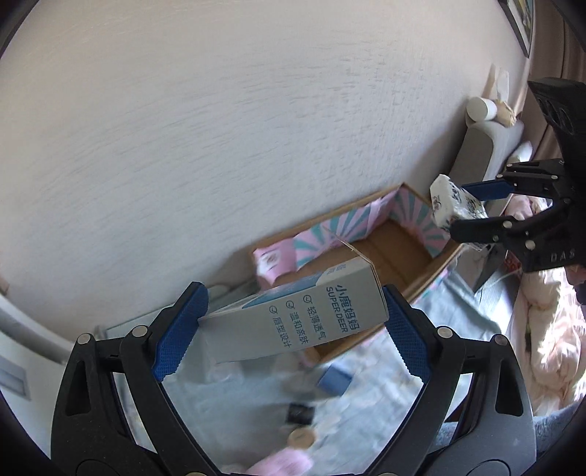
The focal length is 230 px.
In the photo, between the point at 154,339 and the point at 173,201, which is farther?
the point at 173,201

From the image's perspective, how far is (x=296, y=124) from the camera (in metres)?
0.212

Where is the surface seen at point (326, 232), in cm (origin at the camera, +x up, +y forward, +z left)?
(0.8, 35.9, -5.4)

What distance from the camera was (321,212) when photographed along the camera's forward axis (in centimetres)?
34.5

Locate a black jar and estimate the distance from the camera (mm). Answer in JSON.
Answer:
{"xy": [300, 414], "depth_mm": 243}

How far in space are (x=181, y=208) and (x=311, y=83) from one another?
176 mm

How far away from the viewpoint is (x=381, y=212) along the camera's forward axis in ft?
1.400

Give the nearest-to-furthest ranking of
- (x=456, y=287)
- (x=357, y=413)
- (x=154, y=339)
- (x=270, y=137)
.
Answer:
1. (x=154, y=339)
2. (x=270, y=137)
3. (x=357, y=413)
4. (x=456, y=287)

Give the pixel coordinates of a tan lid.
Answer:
(301, 438)

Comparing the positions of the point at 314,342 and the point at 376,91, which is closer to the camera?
the point at 314,342

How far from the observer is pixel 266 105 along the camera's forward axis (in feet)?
0.580

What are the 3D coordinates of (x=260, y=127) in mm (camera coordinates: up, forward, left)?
(102, 189, 29)

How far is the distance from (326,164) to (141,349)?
0.915ft

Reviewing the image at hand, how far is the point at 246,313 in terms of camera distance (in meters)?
0.088

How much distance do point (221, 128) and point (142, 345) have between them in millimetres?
166

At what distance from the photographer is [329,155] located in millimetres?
274

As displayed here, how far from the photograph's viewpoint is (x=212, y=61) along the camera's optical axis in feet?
0.399

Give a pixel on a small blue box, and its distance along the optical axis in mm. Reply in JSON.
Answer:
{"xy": [335, 381], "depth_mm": 260}

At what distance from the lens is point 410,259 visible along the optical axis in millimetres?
414

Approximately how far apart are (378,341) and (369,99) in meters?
0.367

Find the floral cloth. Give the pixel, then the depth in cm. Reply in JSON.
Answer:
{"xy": [238, 403], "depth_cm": 26.6}
